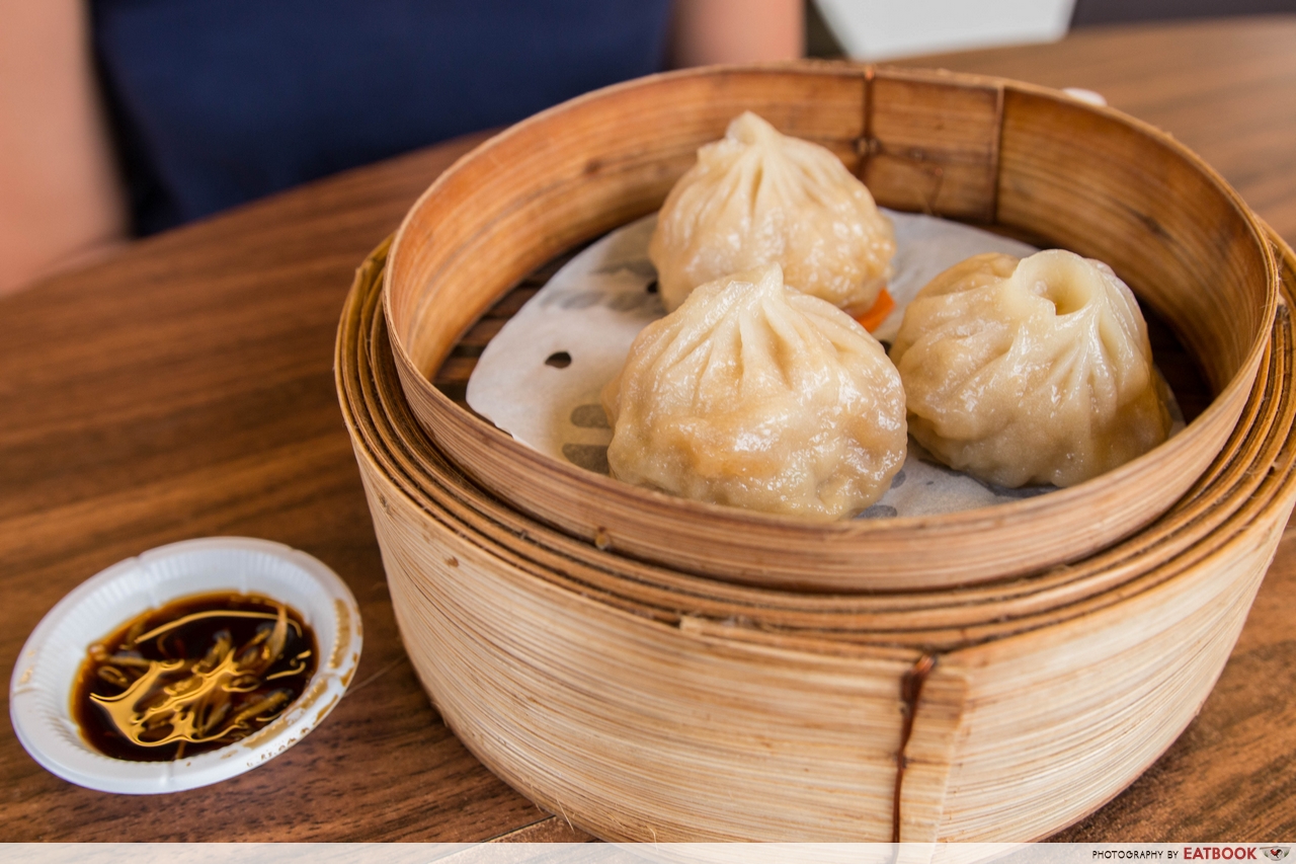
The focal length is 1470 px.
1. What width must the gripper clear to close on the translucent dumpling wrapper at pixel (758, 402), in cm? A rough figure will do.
~5 cm
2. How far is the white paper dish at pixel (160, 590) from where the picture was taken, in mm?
~291 mm
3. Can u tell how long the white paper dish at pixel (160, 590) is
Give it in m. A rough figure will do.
~0.07 m
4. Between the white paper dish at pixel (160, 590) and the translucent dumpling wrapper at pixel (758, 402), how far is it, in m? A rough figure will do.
~0.13 m
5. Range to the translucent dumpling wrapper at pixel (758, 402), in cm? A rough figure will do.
~25 cm
